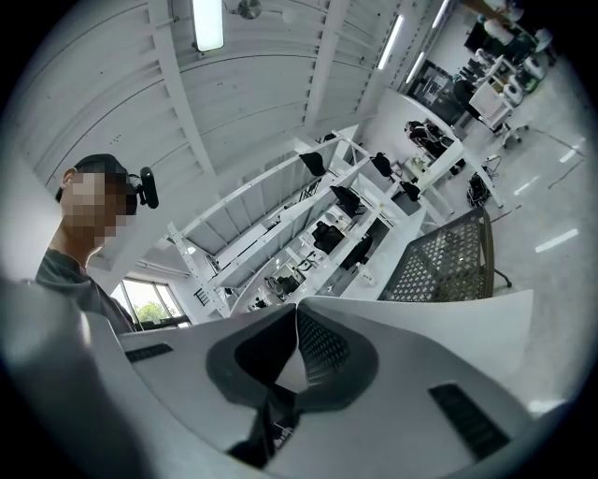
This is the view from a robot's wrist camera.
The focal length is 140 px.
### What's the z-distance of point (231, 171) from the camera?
166.2 centimetres, roughly.

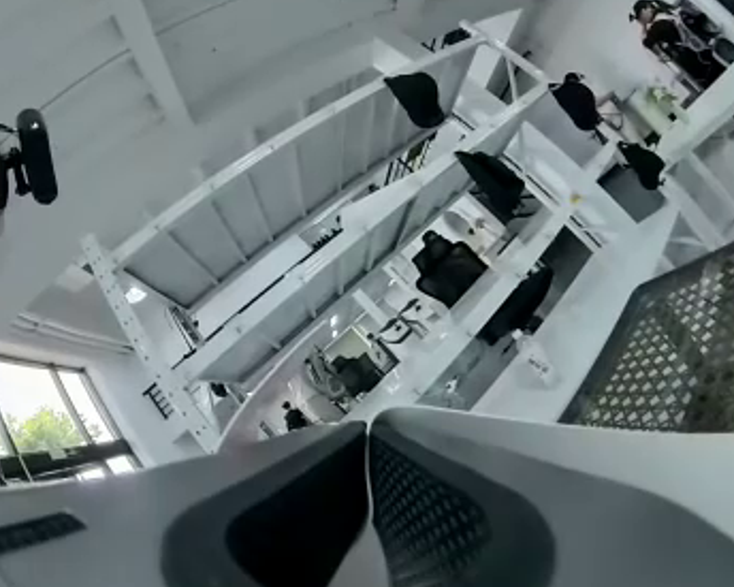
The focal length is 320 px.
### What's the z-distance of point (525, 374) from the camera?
115.3 centimetres, roughly.

